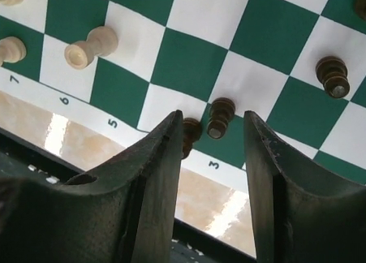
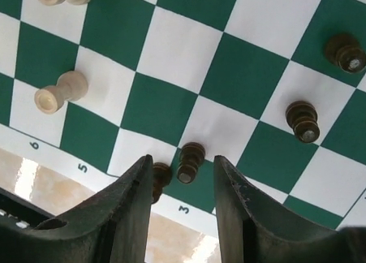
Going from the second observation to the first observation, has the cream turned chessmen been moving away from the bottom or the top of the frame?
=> the bottom
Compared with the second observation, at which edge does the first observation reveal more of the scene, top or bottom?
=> bottom
